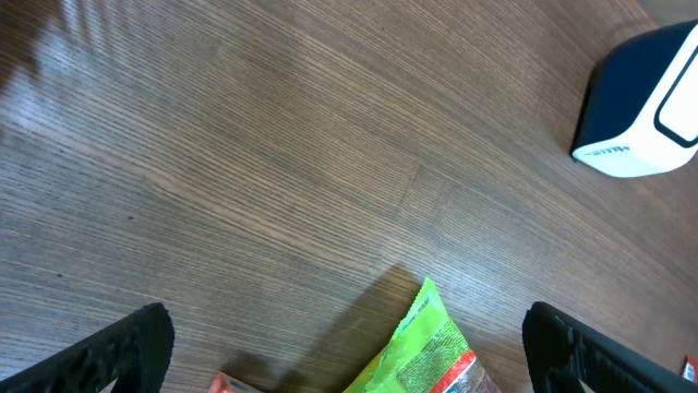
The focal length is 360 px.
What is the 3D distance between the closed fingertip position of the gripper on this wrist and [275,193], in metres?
0.152

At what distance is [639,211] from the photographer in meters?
0.398

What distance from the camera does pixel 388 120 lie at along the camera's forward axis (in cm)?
26.6

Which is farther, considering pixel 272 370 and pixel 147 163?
pixel 272 370

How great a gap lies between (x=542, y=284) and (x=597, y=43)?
0.250 m

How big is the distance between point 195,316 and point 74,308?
0.063m

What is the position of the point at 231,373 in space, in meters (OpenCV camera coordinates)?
(-0.077, 0.115, 0.229)

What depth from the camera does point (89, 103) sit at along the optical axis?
0.193 metres

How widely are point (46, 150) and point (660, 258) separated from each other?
23.17 inches

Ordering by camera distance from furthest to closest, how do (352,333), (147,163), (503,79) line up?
(503,79) → (352,333) → (147,163)

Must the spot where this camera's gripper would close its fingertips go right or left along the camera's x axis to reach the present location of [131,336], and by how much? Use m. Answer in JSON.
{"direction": "left", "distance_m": 0.047}

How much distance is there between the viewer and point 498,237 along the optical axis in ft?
1.031

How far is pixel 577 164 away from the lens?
13.85 inches

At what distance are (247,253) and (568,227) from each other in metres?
0.310

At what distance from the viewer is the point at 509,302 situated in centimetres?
32.3

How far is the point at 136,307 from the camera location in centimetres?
20.6

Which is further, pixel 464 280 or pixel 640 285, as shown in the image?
pixel 640 285

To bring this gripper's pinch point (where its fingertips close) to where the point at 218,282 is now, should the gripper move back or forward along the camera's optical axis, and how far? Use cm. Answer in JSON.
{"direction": "forward", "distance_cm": 12.8}

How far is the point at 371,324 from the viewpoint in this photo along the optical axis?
0.267 metres

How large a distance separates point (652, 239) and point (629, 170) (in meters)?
0.132

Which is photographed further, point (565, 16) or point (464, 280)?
point (565, 16)

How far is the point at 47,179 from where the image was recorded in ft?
0.613

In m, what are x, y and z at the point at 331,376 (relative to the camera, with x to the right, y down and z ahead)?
(-0.014, 0.130, 0.256)

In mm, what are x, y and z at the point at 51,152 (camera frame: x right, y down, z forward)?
(-159, -24, 187)

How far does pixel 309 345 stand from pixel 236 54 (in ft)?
0.658

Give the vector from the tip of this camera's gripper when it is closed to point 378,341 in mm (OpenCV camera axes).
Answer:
(23, 76, 175)

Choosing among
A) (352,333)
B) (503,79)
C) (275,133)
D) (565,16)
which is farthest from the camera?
(565,16)
